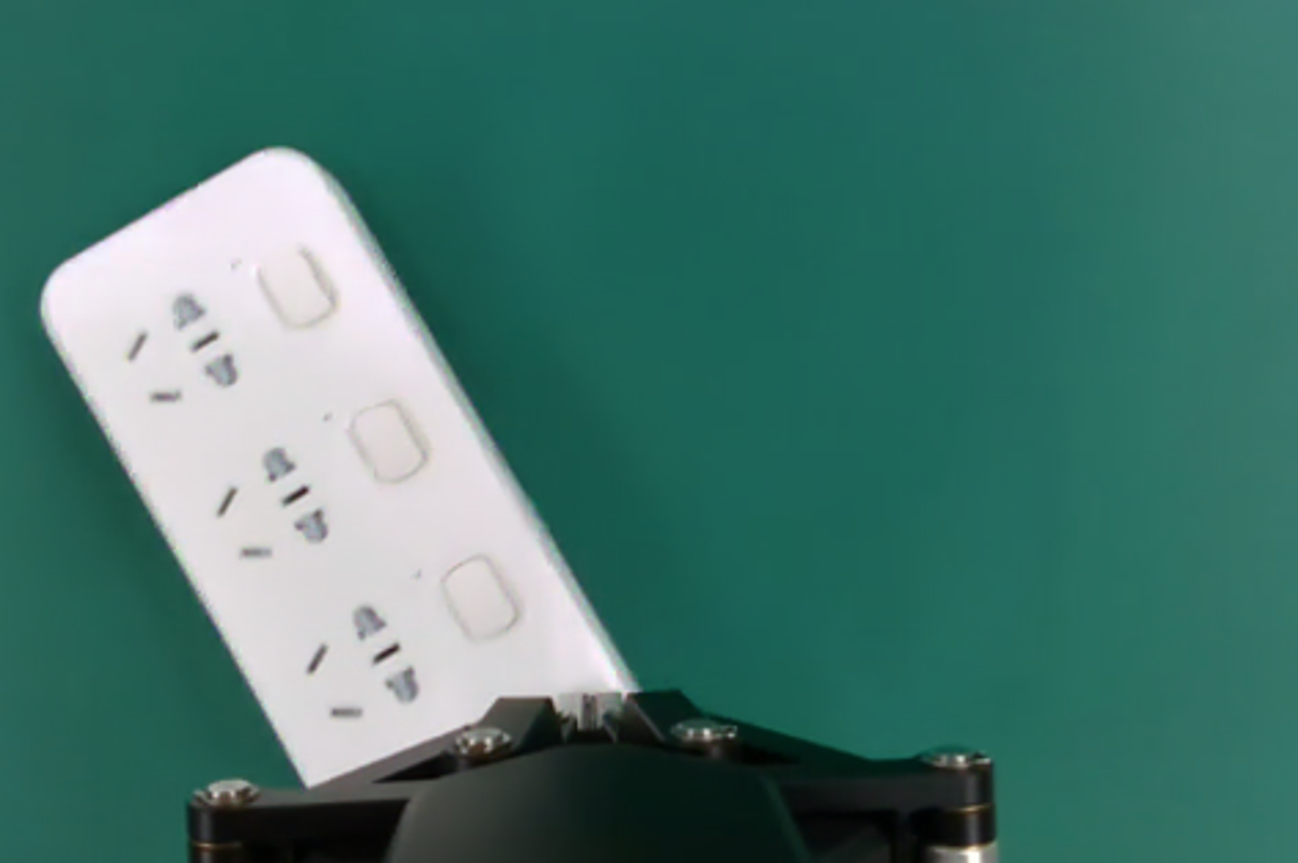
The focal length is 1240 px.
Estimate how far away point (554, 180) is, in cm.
31.8
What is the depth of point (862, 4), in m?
0.32
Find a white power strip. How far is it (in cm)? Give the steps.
Position in the image: (389, 592)
Opposite edges: (185, 568), (469, 406)
Size in pixels = √((469 − 185)² + (568 − 406)²) = 327 px
True size ≈ 7.6 cm
Distance from the camera = focal length × true size / size in pixels = 1240 × 7.6 / 327 = 28.8 cm
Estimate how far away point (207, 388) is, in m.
0.29
